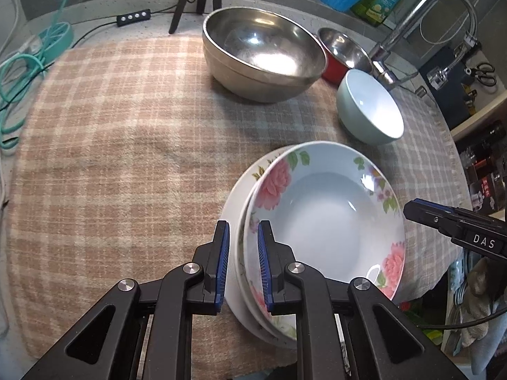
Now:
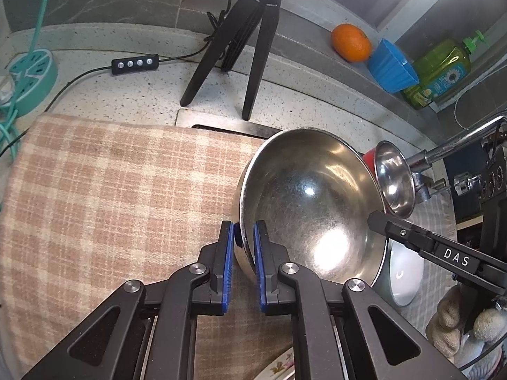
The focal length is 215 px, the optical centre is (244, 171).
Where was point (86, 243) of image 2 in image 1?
[100, 98]
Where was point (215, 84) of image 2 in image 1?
[193, 21]
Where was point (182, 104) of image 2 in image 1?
[170, 32]
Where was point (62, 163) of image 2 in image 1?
[86, 64]
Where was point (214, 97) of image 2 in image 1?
[193, 27]
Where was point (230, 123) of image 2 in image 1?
hidden
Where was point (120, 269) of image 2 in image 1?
[123, 107]
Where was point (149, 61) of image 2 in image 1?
[143, 13]
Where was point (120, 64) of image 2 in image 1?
[123, 18]
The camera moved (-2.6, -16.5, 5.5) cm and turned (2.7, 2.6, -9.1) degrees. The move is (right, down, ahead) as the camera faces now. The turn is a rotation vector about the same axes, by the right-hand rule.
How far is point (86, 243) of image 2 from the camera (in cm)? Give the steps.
Match in image 1: (100, 98)
Lens distortion: too large to triangulate
Estimated depth ≈ 14.1 cm
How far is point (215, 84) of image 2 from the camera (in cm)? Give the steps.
Match in image 1: (193, 21)
Lens distortion: too large to triangulate
Estimated depth ≈ 29.3 cm
